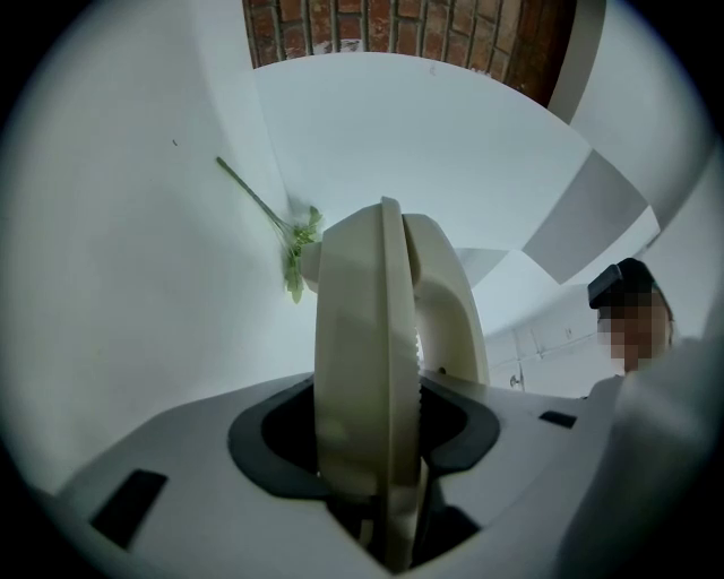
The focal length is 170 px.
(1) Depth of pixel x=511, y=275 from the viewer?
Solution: It's roughly 24.6 inches from the lens.
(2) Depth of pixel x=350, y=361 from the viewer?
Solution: It's roughly 3.1 inches from the lens.
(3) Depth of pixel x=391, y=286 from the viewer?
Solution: It's roughly 3.5 inches from the lens.
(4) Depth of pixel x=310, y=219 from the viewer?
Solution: It's roughly 12.8 inches from the lens.
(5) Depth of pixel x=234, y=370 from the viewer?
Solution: It's roughly 5.9 inches from the lens.
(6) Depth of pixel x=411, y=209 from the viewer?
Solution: It's roughly 13.4 inches from the lens.
